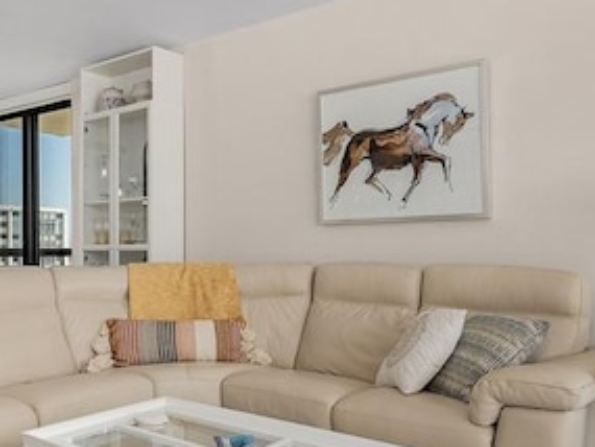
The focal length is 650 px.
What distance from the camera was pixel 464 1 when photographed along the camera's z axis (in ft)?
10.9

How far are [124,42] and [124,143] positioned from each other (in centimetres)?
66

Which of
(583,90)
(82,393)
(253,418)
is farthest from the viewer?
(583,90)

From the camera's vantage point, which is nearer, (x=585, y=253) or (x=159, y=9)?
(x=585, y=253)

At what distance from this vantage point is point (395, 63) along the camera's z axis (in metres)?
3.54

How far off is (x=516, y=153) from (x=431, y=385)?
1225 millimetres

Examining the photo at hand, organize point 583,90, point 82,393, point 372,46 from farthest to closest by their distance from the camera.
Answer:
point 372,46 > point 583,90 > point 82,393

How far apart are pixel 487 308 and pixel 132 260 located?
2.47 metres

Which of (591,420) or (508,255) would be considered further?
(508,255)

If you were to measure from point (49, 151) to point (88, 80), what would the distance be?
53.9 inches

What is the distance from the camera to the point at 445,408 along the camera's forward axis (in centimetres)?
234

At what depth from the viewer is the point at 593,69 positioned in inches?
118

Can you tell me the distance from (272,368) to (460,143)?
4.70 ft

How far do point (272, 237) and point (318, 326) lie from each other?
0.89m

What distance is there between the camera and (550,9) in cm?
310

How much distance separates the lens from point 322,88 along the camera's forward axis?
12.4ft

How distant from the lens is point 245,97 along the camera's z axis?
412 cm

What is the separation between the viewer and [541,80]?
3.11 meters

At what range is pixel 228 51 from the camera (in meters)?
4.20

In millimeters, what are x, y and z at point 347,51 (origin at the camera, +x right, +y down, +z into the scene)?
(262, -946, 3705)

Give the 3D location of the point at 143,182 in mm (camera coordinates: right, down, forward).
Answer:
(-1040, -269, 4280)

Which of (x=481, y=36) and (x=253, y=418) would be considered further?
(x=481, y=36)

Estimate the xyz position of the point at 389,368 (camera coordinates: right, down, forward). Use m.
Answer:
(0.37, 0.59, 2.67)
